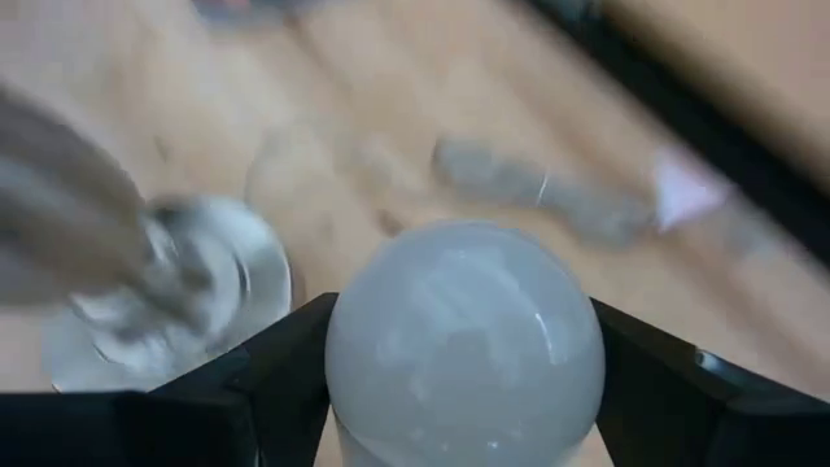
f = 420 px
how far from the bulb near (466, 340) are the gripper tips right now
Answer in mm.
Roughly 39 mm
